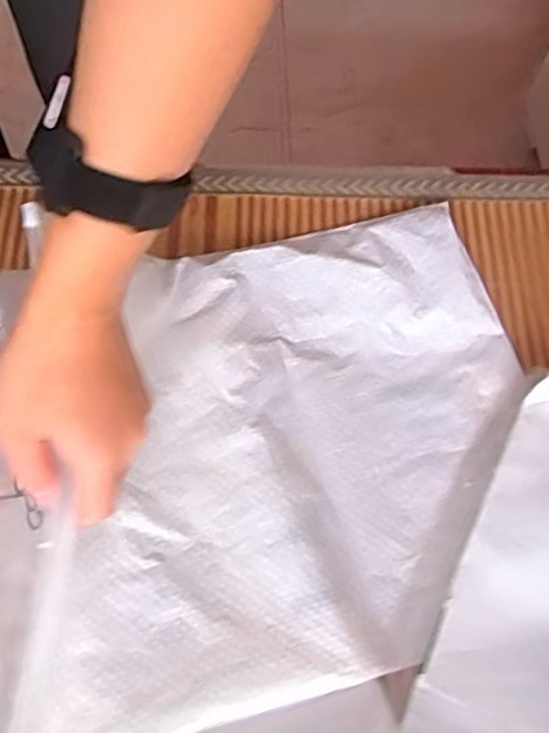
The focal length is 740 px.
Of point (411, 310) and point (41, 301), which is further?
point (411, 310)

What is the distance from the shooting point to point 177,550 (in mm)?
438

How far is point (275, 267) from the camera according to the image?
0.537 meters

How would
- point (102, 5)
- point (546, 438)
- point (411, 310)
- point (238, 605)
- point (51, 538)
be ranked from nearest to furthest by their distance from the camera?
point (102, 5) < point (51, 538) < point (238, 605) < point (546, 438) < point (411, 310)

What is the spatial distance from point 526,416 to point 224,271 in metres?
0.225

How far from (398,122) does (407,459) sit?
812mm

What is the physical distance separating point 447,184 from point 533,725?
38.0cm

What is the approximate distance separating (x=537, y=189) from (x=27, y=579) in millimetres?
469

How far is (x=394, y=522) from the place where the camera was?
0.477 meters

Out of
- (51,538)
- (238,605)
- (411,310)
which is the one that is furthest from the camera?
(411,310)

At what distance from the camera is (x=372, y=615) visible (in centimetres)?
44.5

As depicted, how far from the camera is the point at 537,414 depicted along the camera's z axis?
49.0cm

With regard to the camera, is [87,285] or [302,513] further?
[302,513]

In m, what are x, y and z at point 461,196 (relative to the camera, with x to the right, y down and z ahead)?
(0.146, -0.134, 0.587)

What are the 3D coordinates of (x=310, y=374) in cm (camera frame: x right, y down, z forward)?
(2.4, 0.5, 50.8)

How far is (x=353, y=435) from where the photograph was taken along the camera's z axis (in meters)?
0.494

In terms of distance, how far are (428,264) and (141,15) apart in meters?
0.334

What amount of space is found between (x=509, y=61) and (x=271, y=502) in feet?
3.471

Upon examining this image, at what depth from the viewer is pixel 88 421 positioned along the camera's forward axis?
343 mm

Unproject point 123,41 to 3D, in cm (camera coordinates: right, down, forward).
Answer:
(-5.6, -12.0, 26.9)

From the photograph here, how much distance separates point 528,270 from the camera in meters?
0.567

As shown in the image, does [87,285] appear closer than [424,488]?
Yes

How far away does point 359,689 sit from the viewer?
0.426 m
